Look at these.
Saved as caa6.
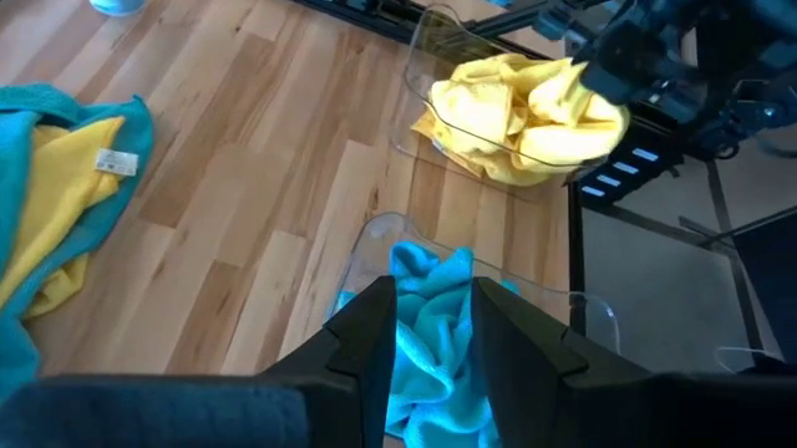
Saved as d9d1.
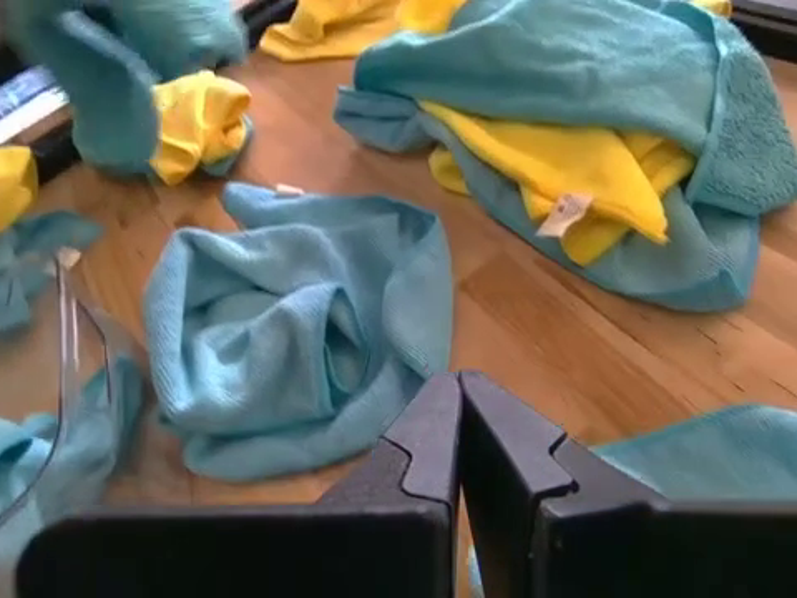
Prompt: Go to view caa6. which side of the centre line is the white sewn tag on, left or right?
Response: left

